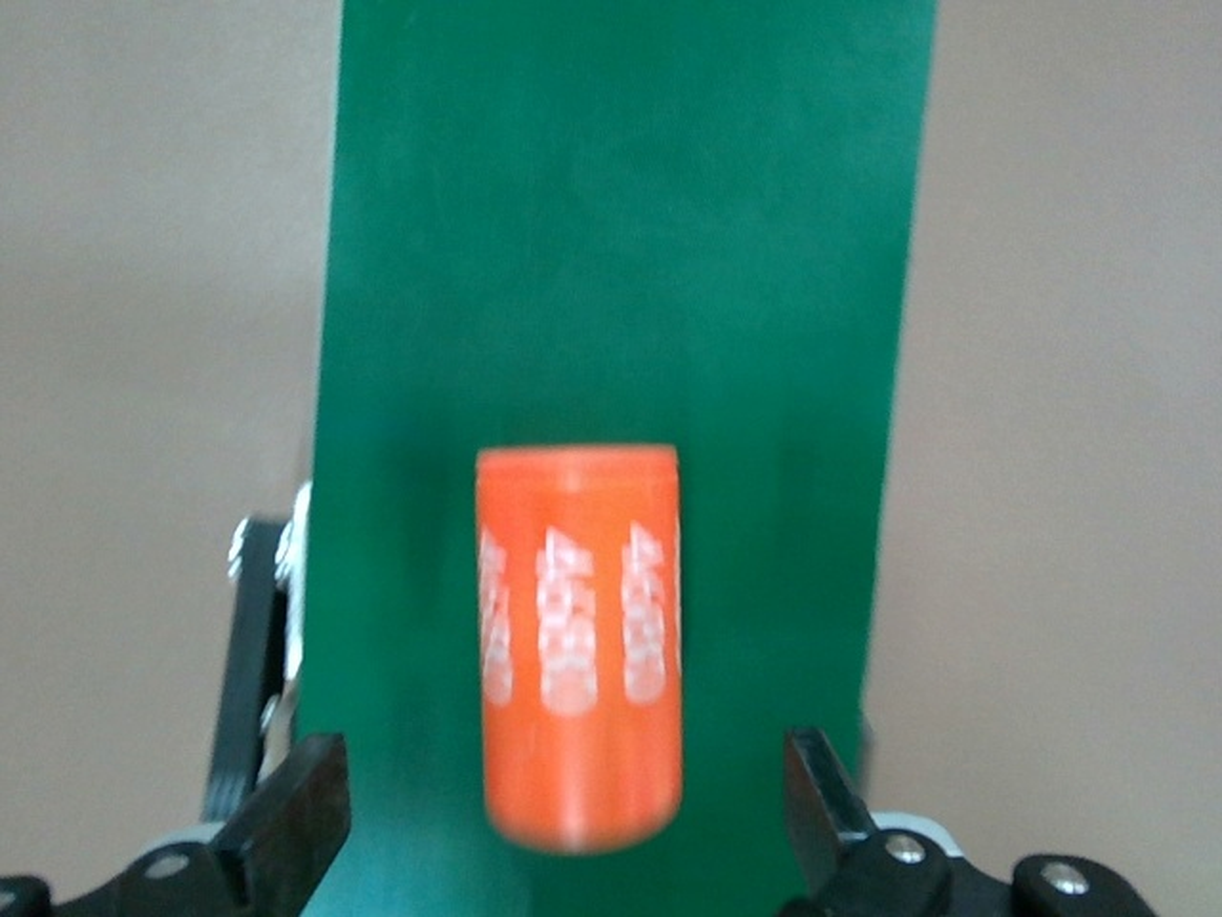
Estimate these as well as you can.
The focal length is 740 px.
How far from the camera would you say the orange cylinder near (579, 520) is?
I'd say 15.0 cm.

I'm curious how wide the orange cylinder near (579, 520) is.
Something like 4.3 cm.

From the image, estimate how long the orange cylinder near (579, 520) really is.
close to 8.5 cm

